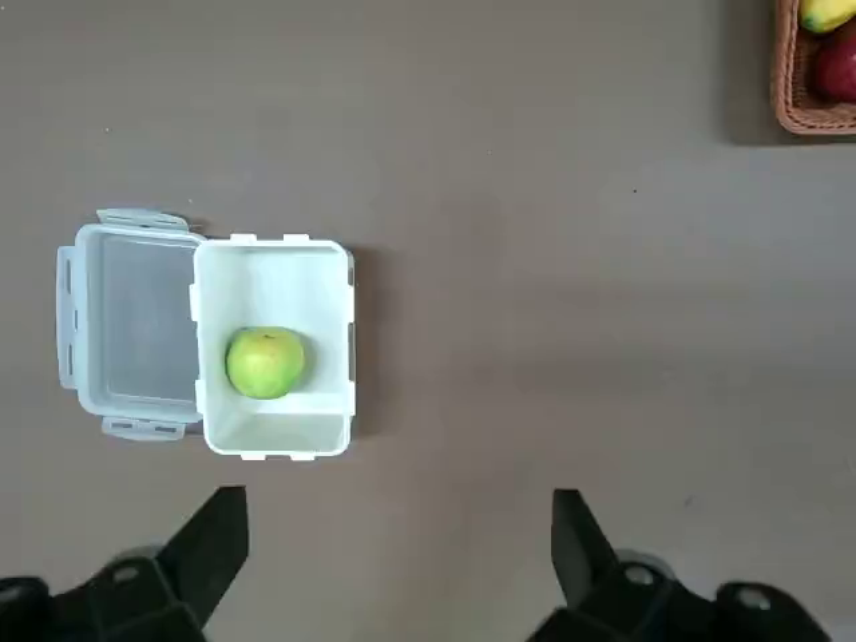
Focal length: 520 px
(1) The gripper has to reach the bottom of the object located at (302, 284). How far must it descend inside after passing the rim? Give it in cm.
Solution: 10.1
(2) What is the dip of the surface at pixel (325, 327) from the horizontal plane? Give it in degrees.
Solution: 1
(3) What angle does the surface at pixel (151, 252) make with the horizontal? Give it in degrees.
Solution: 4
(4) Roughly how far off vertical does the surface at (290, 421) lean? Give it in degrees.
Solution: 9
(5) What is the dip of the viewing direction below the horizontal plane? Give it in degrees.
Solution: 83
